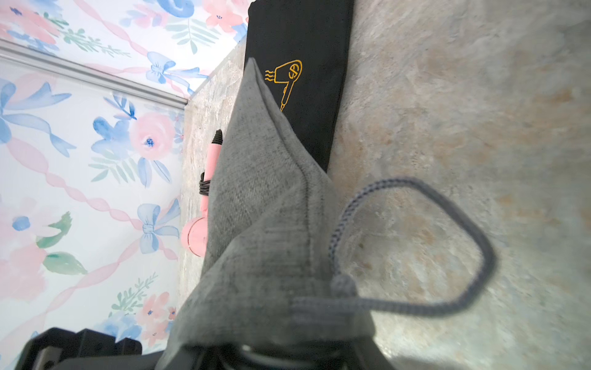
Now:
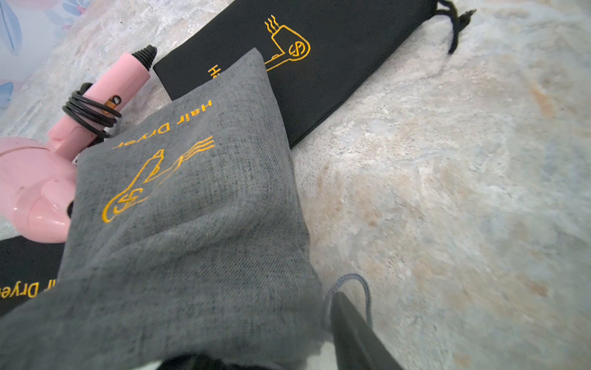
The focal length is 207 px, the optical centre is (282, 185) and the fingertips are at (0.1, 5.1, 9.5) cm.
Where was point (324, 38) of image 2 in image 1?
[303, 50]
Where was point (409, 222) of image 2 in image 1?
[416, 121]
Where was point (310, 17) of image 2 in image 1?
[286, 48]
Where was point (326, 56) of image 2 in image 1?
[311, 58]
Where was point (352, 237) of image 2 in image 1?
[378, 161]
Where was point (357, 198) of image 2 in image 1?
[370, 131]
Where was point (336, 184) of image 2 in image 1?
[352, 132]
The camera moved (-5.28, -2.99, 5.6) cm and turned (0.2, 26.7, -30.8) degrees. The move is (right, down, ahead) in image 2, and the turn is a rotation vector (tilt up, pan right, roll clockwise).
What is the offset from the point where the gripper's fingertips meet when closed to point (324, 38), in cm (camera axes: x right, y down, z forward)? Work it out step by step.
In image 1: (303, 50)
Lens distortion: small, but non-square pixels can throw off triangulation
Depth: about 19.4 cm
Right of the camera: about 3.9 cm
Down from the camera: about -12.8 cm
From the fingertips = (right, down, depth) - fingertips = (3.9, -12.8, 19.4) - (0.1, 5.1, 9.5) = (3.8, -17.9, 9.9) cm
Would the fingertips close on that exact spot? no
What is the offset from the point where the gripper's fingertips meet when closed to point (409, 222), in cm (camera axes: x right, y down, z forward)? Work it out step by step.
In image 1: (416, 121)
Lens distortion: small
Corrected for the turn = (416, 121) rotated by (-0.2, -26.7, 30.8) degrees = (319, 174)
Disparity in x = 319 - 409 = -90 px
Pixels from centre = 319 - 282 = 37 px
Depth = (focal length * move right - pixels from centre * move ahead) / disparity = (207 * (-5.28) - 37 * 5.6) / (-90) = (-1092.96 - 207.2) / (-90) = -1300.16 / (-90) = 14.4 cm
Right of the camera: about 8.9 cm
Down from the camera: about 2.4 cm
From the fingertips = (right, down, depth) - fingertips = (8.9, 2.4, 14.4) - (0.1, 5.1, 9.5) = (8.8, -2.7, 4.9) cm
Would the fingertips close on that exact spot? no
